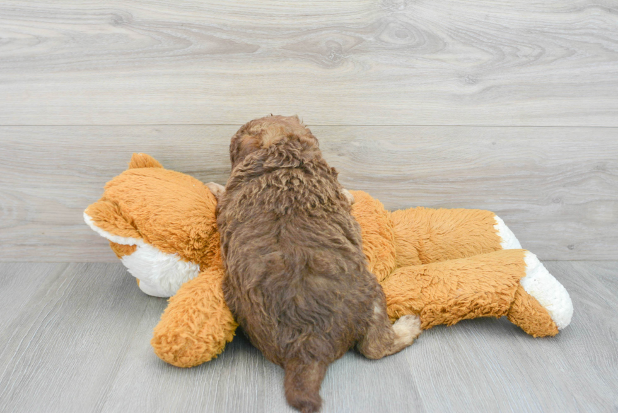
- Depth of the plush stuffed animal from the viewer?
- approximately 71.8 centimetres
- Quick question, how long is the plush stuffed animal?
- approximately 58.0 centimetres
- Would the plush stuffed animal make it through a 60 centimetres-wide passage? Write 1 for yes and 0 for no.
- 1
